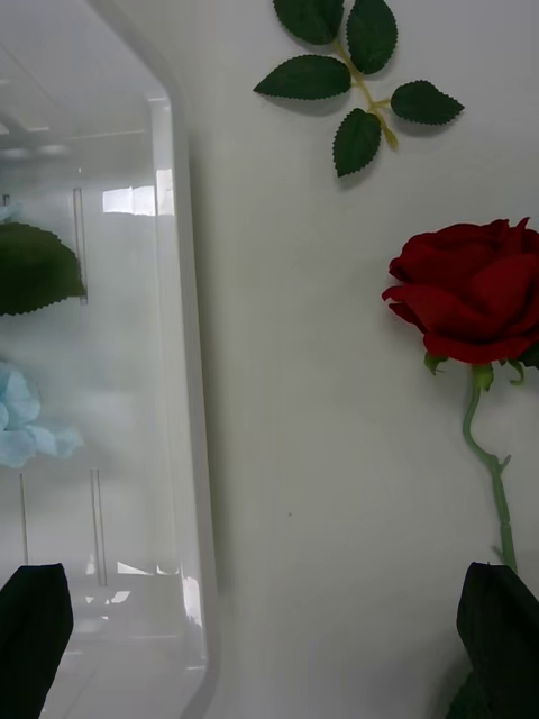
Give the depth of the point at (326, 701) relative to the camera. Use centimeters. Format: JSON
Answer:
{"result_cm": 27.6}
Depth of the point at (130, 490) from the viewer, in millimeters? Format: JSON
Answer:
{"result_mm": 276}
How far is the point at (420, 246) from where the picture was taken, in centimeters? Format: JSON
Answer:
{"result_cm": 21.7}
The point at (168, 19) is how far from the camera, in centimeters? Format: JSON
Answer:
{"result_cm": 28.7}
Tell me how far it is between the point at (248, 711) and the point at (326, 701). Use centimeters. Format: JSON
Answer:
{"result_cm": 5.0}
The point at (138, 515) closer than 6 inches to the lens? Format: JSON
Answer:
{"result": false}
